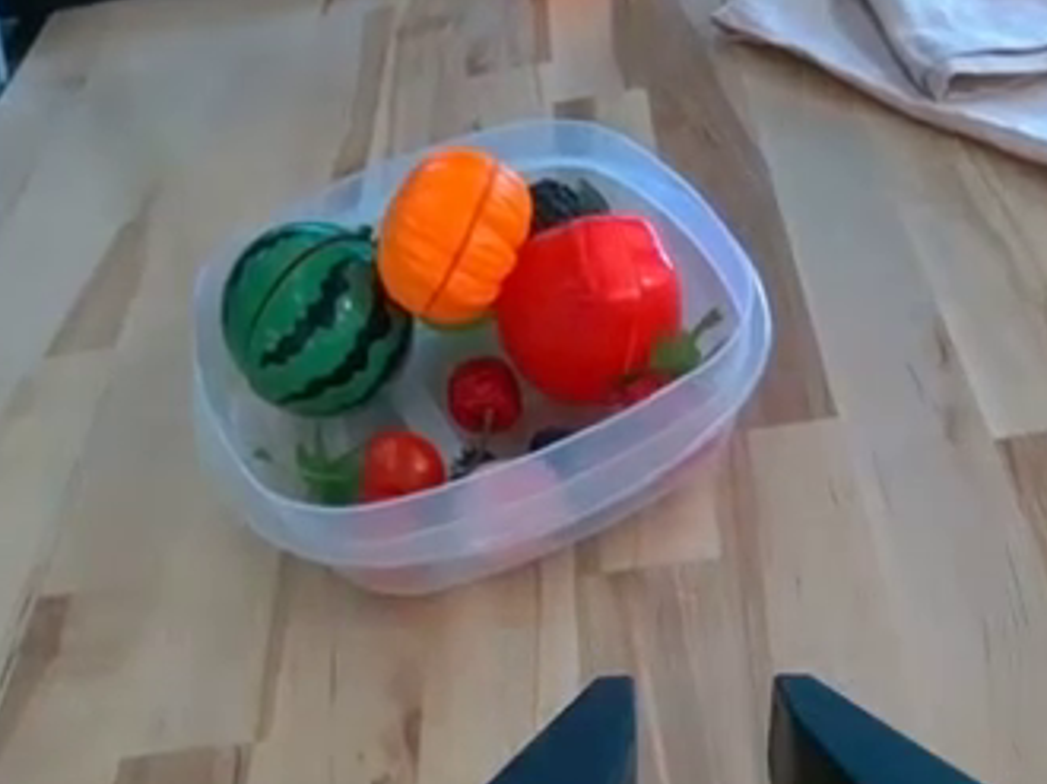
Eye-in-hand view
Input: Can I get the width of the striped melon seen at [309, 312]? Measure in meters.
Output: 0.048 meters
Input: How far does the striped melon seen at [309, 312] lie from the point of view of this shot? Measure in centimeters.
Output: 30.0 centimeters
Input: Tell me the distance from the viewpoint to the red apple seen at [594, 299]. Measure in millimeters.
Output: 293 millimeters
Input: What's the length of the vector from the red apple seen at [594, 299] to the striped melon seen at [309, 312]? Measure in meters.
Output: 0.084 meters
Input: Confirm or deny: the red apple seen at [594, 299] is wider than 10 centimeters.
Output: No
